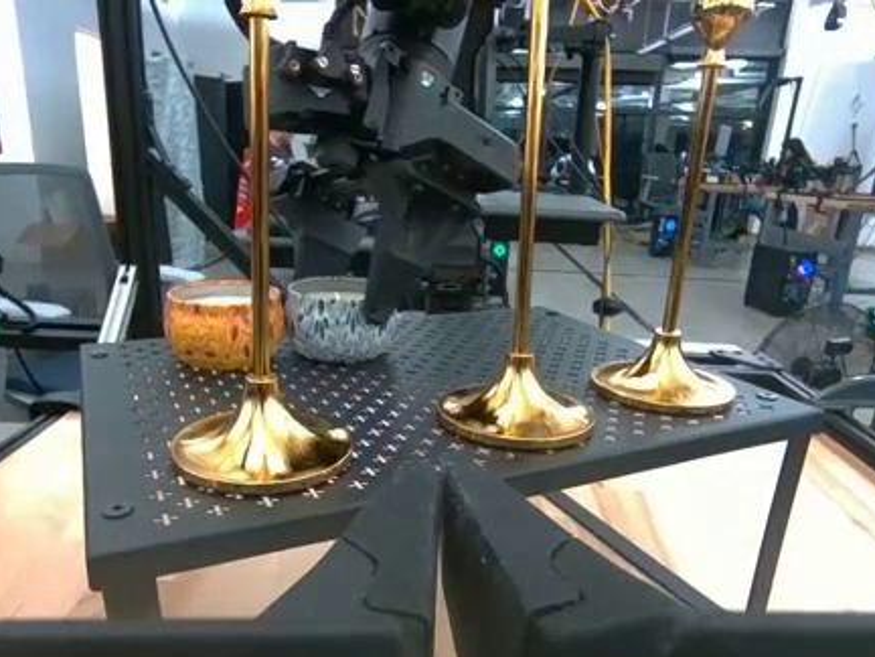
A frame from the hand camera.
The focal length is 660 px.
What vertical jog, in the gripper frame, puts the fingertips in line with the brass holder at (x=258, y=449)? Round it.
down: 5 centimetres
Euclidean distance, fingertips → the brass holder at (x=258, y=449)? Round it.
13 centimetres
